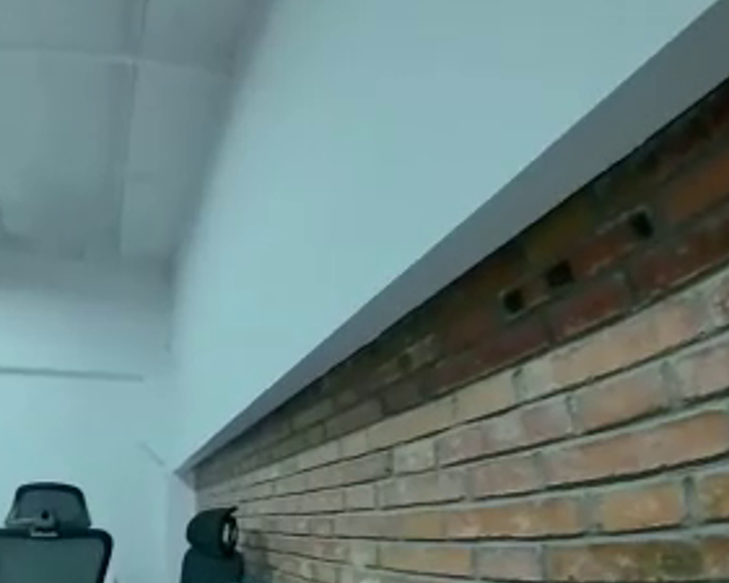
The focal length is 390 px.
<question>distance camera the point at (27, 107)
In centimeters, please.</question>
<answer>166.2 centimeters</answer>
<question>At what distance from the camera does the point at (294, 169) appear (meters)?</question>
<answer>0.972 meters</answer>
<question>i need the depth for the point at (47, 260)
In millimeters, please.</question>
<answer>2466 millimeters</answer>
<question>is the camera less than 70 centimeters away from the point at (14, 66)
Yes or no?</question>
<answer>No</answer>
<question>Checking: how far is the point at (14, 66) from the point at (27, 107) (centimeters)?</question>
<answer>26.9 centimeters</answer>
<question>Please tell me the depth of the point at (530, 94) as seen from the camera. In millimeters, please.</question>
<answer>432 millimeters</answer>
